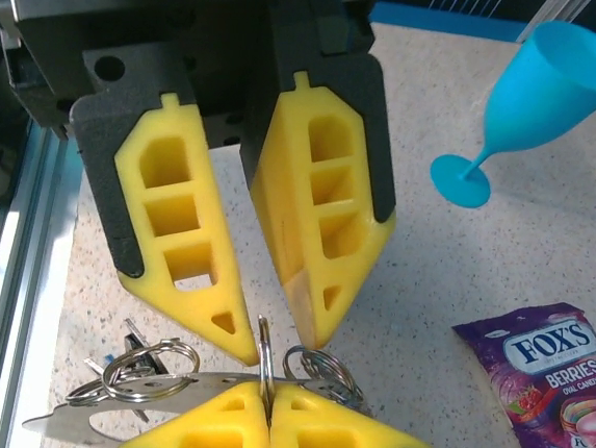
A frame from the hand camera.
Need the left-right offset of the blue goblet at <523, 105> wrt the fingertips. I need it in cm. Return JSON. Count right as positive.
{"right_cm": 21}

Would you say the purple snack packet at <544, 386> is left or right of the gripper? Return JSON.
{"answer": "right"}

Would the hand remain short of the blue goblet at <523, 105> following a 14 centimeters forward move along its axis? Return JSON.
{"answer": true}

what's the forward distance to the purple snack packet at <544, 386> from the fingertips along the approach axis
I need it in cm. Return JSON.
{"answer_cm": 18}

